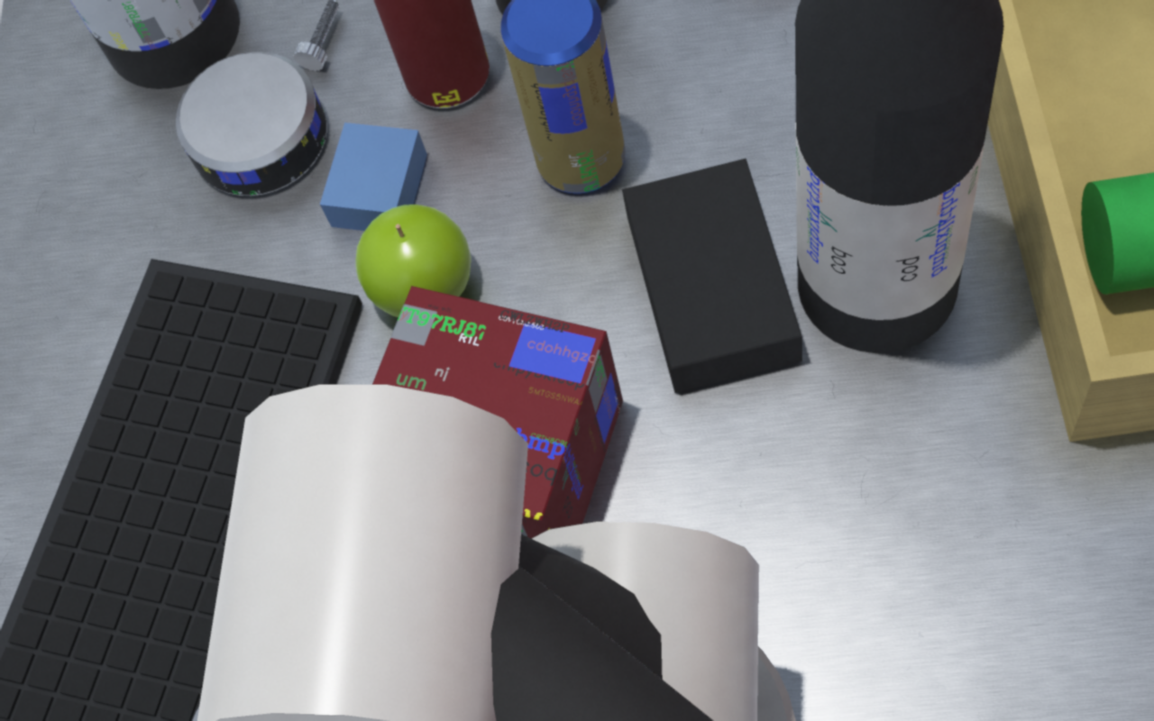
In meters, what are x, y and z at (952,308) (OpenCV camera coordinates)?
(0.204, -0.028, 0.899)

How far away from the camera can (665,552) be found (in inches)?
26.75

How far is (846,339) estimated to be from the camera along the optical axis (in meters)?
0.89

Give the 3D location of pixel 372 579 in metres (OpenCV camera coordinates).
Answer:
(-0.067, 0.072, 0.544)

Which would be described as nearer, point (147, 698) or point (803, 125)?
point (803, 125)

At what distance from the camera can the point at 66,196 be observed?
1.01 meters

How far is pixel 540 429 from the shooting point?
80.6cm

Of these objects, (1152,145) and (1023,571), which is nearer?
(1023,571)

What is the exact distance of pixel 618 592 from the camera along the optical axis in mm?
660

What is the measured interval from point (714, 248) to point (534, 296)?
109 millimetres

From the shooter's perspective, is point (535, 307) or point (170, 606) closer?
point (170, 606)

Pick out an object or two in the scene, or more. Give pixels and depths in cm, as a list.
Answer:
- box [712, 276]: 89.4 cm
- block [371, 174]: 95.7 cm

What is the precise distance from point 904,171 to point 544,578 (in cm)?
25.5

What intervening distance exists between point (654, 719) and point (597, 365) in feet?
0.90

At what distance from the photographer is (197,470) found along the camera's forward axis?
2.956ft

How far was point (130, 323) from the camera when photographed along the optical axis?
94.7 cm

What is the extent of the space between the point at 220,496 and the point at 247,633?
0.35 m

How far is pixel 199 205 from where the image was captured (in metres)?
0.99
